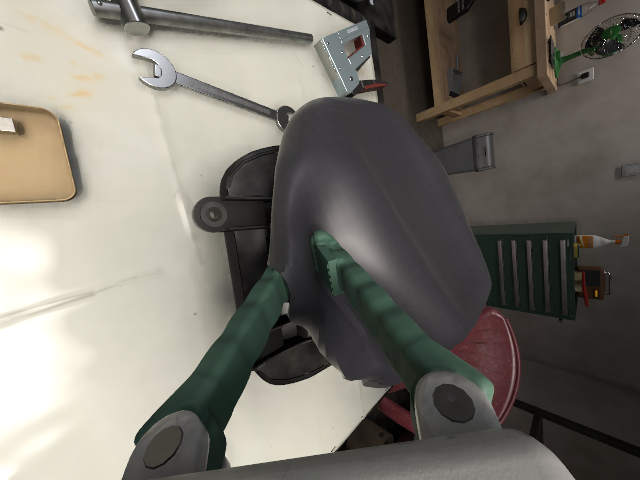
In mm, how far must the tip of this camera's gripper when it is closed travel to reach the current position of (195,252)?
172

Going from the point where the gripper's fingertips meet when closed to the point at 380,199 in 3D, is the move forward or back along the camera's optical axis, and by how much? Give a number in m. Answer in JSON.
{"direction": "forward", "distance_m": 0.029}

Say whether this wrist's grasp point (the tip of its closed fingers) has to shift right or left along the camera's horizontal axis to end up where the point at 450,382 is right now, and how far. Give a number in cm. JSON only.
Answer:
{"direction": "right", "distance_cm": 4.2}

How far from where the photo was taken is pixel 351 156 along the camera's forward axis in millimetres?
200

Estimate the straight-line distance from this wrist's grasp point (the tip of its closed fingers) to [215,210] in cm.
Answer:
8.8

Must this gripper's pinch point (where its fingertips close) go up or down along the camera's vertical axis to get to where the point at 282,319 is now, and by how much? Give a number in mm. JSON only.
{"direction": "down", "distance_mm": 72}

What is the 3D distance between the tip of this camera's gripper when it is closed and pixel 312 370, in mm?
173

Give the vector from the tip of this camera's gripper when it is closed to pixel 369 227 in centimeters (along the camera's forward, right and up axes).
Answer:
(1.7, 4.7, 1.8)

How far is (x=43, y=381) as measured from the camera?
0.20m

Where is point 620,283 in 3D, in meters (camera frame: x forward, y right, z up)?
(1.881, 2.384, -0.345)

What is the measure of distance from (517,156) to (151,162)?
2.83 m

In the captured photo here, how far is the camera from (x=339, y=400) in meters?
0.43

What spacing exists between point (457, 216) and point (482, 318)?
1.21 m

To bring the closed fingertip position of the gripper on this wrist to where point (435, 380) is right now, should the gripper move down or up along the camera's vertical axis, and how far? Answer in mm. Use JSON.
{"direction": "down", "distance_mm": 31}

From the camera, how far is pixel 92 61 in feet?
0.73

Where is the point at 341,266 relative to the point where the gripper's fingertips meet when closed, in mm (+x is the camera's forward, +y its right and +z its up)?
(-43, 19, -7)

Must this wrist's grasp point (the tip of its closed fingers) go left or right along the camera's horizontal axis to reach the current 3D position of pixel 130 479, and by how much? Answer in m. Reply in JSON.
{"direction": "left", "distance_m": 0.039}

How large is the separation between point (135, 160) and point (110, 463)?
0.30 meters

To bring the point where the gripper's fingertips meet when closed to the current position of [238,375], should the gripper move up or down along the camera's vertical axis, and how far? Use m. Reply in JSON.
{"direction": "down", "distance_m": 0.045}

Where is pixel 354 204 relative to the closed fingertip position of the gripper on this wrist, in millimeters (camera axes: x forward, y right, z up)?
(15, 35, 37)
